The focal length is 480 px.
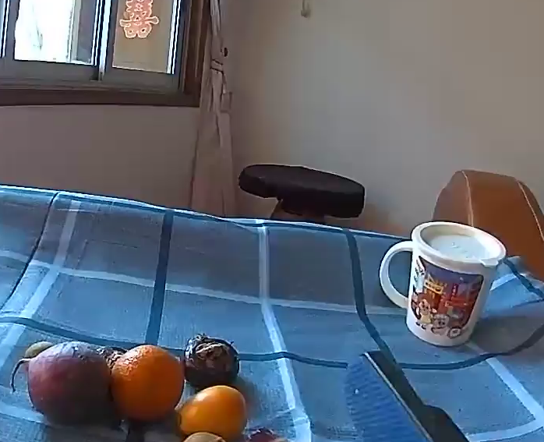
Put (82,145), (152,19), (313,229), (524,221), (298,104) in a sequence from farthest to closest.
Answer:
(298,104) → (152,19) → (82,145) → (524,221) → (313,229)

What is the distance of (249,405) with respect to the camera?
311 mm

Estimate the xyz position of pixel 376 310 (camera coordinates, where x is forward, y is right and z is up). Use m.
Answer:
(0.497, 0.113, -0.093)

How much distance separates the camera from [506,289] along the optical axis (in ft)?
1.612

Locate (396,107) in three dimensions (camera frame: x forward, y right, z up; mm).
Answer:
(2435, 678, 583)

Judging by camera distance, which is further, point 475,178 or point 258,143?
point 258,143

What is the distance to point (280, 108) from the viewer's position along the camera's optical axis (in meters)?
2.658

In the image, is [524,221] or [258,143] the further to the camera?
[258,143]

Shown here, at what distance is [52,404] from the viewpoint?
23.2 cm

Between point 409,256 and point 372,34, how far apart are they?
7.177 feet

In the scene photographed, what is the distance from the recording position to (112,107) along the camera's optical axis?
74.18 inches

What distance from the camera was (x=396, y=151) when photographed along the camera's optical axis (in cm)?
248.0

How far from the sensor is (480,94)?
2253mm

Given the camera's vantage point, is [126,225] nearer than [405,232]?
Yes

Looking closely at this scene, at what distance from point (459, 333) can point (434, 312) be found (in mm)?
38

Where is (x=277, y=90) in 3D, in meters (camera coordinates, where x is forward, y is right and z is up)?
(2.640, 0.052, 0.725)

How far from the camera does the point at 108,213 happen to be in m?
0.497

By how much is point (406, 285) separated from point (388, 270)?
29 millimetres

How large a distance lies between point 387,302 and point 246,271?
159 millimetres

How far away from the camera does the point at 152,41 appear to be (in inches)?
88.50

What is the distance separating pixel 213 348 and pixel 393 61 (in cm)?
236.4

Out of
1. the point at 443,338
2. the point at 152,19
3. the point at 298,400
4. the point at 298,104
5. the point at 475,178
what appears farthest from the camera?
the point at 298,104

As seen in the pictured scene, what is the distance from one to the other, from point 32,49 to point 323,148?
1604 mm
